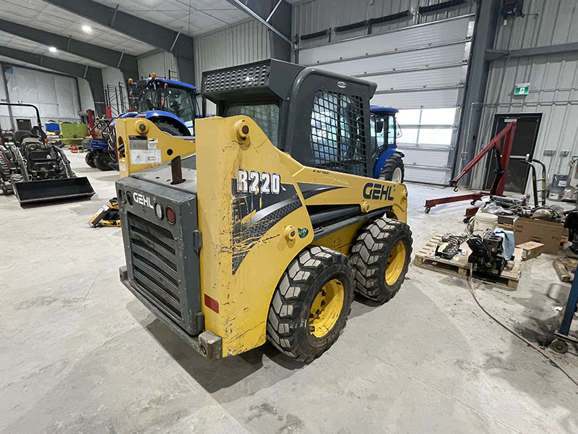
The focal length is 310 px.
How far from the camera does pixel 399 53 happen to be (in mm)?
10031

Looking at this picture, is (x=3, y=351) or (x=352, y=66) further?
(x=352, y=66)

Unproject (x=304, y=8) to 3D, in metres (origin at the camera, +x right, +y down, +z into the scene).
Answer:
(0.60, -8.00, 11.83)

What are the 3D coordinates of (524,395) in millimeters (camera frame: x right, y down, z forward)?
(1546, 1171, 2025)

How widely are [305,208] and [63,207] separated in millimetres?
6512

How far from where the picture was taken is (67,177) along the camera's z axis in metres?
7.28

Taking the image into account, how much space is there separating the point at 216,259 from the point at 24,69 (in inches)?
1157

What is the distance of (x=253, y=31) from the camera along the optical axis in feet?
42.1

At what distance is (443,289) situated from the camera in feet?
11.3

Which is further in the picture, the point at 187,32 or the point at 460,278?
the point at 187,32

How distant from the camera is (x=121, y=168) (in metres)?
2.75

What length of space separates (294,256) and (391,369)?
3.60ft

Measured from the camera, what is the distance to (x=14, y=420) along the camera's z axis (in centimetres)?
178

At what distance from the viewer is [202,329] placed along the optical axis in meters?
1.87

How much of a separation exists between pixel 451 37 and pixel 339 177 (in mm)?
9328

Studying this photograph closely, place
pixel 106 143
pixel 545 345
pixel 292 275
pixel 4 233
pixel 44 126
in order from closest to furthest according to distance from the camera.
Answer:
pixel 292 275 → pixel 545 345 → pixel 4 233 → pixel 106 143 → pixel 44 126

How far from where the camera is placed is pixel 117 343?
2453 mm

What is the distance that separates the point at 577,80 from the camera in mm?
7918

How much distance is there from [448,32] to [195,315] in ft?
35.3

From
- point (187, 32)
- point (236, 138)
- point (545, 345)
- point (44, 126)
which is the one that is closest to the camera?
point (236, 138)

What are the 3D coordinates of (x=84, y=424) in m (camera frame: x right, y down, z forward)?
(-1.16, 1.18, 1.76)

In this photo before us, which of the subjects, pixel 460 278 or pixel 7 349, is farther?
pixel 460 278

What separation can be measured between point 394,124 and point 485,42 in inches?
146
